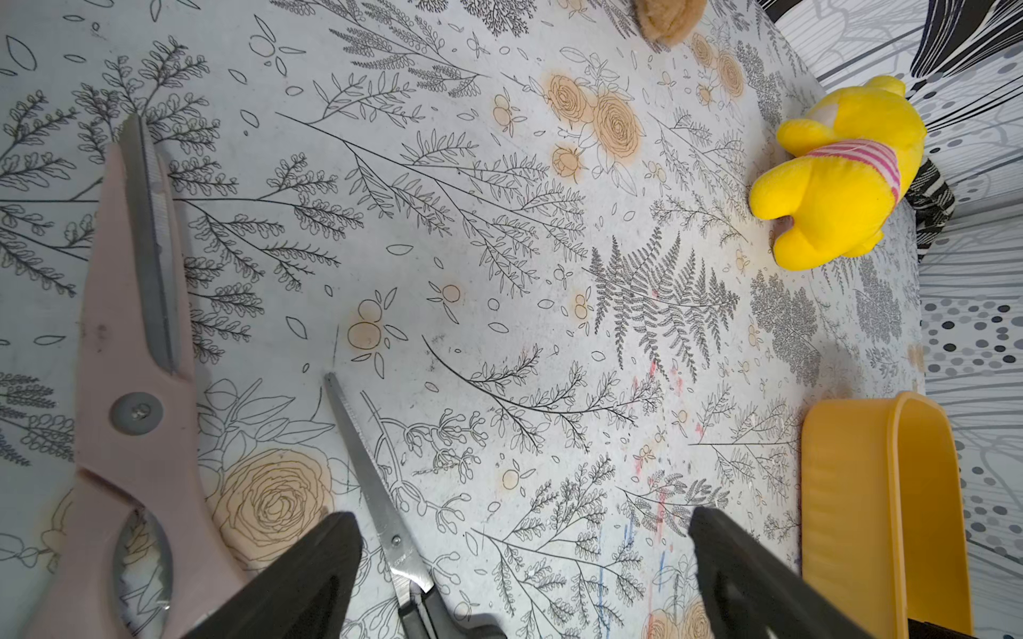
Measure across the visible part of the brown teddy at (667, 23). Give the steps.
Actual size ≈ 3.7 cm
Opposite edges: (639, 23), (696, 23)
Size in pixels = 696 - 639 = 57 px
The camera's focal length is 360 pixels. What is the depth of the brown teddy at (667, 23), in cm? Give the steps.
Distance = focal length * actual size / size in pixels = 360 * 3.7 / 57 = 23.4 cm
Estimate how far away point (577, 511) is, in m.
0.20
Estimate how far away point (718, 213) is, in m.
0.29
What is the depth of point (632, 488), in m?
0.22
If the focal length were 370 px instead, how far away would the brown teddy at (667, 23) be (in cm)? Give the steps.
Distance = focal length * actual size / size in pixels = 370 * 3.7 / 57 = 24.0 cm
